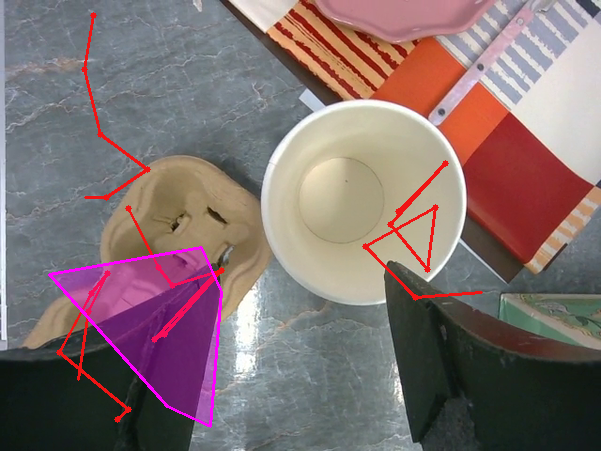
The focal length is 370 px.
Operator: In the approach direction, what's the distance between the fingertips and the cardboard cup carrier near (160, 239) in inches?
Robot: 3.6 inches
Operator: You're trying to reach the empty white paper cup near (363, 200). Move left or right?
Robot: Right
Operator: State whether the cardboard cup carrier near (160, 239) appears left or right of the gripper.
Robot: Left
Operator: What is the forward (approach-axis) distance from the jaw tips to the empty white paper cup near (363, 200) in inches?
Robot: 4.1 inches
